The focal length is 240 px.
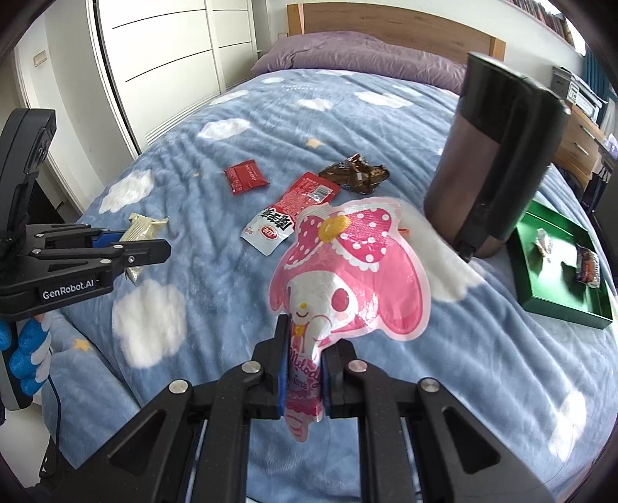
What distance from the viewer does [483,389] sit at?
152 mm

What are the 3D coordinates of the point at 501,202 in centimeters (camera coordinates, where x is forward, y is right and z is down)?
(14.0, 16.4, -4.6)

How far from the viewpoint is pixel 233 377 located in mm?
72

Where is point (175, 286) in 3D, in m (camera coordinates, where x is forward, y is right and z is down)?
(0.259, -0.152, 0.033)

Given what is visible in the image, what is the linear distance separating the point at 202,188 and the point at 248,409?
360 mm

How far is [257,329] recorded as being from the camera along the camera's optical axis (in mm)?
223

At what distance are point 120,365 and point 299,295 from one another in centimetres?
25.4

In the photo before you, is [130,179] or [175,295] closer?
[175,295]

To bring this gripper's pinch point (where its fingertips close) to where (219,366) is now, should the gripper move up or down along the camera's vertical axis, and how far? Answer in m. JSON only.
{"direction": "down", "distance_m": 0.066}

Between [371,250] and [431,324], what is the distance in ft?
0.53

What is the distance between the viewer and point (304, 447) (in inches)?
6.08

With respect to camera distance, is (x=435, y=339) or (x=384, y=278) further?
(x=435, y=339)

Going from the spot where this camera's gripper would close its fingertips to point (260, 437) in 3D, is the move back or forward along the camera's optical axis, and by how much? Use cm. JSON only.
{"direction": "forward", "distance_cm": 3.3}

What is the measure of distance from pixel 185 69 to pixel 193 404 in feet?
4.57

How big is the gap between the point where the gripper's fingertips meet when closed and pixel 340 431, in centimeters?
11.7

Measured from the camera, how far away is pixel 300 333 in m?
0.09

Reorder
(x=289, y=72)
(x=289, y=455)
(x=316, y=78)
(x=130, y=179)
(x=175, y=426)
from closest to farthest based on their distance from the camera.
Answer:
(x=175, y=426) < (x=289, y=455) < (x=130, y=179) < (x=316, y=78) < (x=289, y=72)

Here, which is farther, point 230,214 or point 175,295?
point 230,214

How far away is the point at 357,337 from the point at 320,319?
13.7cm

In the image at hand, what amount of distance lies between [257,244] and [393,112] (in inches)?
20.61

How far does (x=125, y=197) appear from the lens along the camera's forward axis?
0.39m

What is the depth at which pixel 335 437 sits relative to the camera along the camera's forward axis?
0.16m

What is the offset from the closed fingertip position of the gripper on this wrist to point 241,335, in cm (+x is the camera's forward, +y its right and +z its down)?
(9.2, -6.1, 3.9)

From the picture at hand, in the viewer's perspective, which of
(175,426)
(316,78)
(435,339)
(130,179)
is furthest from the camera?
(316,78)

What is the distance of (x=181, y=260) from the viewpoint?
0.28m

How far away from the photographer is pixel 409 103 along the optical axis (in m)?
0.56

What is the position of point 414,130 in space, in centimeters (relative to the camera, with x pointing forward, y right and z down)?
(43.7, 25.5, -29.1)
